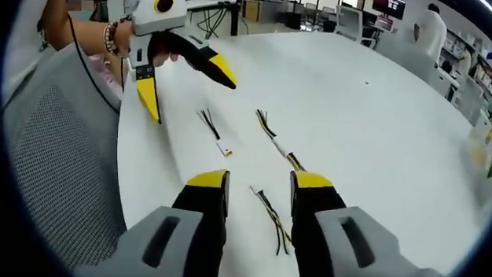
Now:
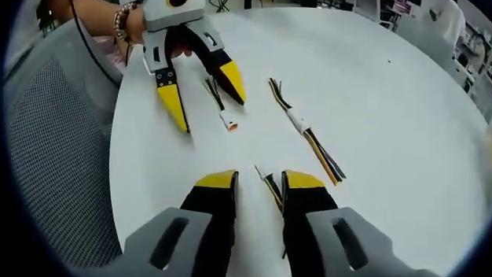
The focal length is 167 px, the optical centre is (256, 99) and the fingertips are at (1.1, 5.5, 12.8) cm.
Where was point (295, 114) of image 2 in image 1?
[279, 141]
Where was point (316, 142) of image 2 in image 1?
[298, 164]
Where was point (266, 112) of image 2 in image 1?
[255, 140]
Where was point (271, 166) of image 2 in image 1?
[262, 185]
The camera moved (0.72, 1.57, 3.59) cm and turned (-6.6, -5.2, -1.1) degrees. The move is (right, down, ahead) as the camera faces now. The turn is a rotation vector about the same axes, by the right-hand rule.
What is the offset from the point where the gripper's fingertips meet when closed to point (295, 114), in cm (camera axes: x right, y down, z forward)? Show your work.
In image 1: (279, 141)
Lens distortion: small
Without the rotation = (279, 141) rotated by (6.6, 5.2, 1.1) degrees = (293, 122)
Parallax in y = 122 - 114 = 8 px, too small to triangulate
Estimated depth ≈ 18.4 cm
Right of the camera = (x - centre x) * depth / focal length = (295 - 256) * 18.4 / 167 = 4.3 cm
Down from the camera = (y - centre y) * depth / focal length = (114 - 99) * 18.4 / 167 = 1.7 cm
Offset = (right, down, depth) - fingertips = (4.3, 1.7, 18.4) - (1.1, 5.5, 12.8) = (3.2, -3.8, 5.6) cm
Is that point where the fingertips would close? no
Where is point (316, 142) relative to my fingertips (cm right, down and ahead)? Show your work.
In image 1: (298, 164)
Lens distortion: small
Without the rotation = (298, 164) rotated by (6.6, 5.2, 1.1) degrees = (312, 145)
Parallax in x = 312 - 316 = -4 px, too small to triangulate
Estimated depth ≈ 16.0 cm
Right of the camera ≈ 6.2 cm
Down from the camera ≈ 4.4 cm
Offset = (right, down, depth) - fingertips = (6.2, 4.4, 16.0) - (1.1, 5.5, 12.8) = (5.1, -1.1, 3.2) cm
Is that point where the fingertips would close? no
